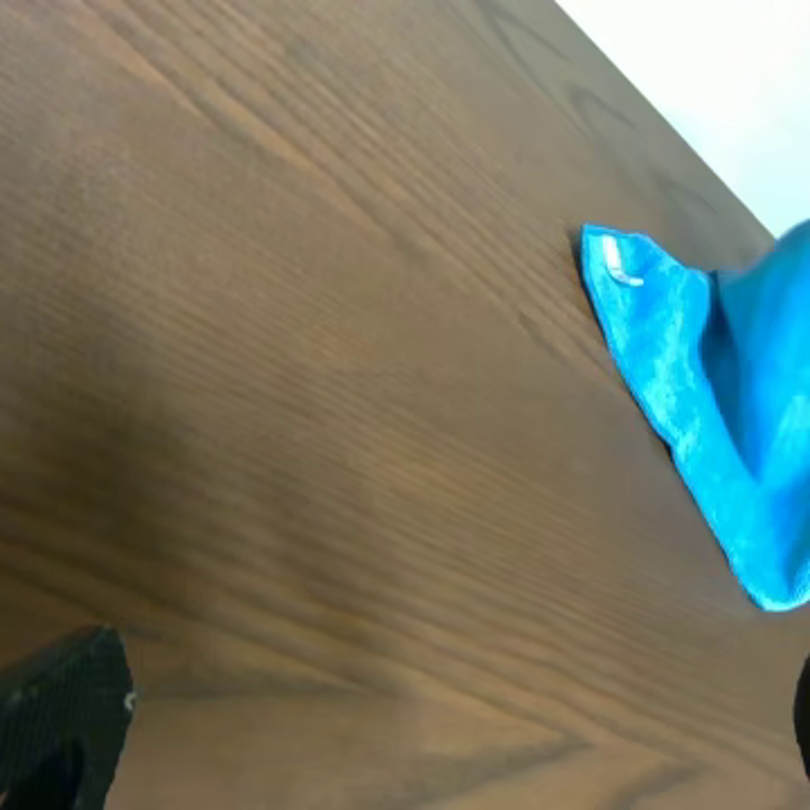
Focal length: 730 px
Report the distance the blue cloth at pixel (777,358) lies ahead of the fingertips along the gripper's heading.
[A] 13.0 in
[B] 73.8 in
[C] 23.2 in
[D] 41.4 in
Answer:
[A] 13.0 in
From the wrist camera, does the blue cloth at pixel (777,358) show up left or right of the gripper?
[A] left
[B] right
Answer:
[B] right
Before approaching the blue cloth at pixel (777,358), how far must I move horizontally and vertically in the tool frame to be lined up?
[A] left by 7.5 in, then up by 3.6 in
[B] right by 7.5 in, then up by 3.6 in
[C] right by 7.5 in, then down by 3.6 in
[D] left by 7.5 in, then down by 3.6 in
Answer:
[C] right by 7.5 in, then down by 3.6 in
